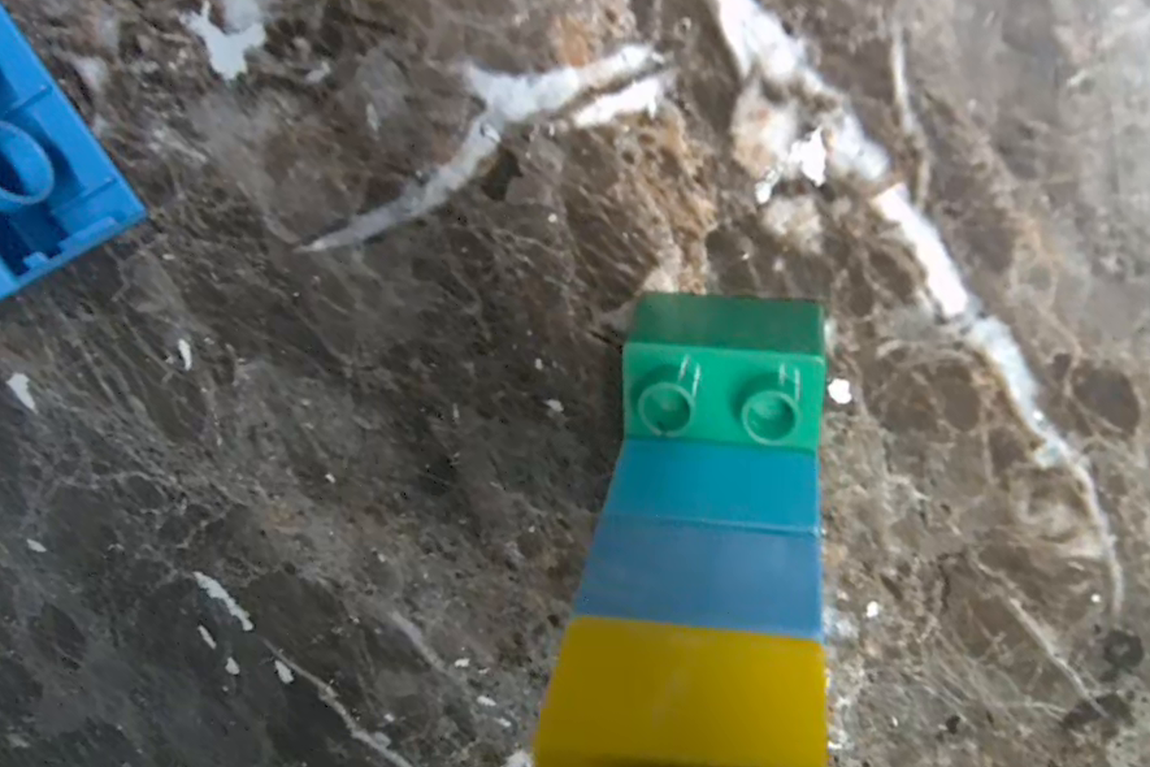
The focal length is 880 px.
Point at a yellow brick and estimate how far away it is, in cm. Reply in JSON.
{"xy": [668, 707], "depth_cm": 9.9}
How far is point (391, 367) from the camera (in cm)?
16.5
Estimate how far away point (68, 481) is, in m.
0.19
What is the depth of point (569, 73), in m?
0.14
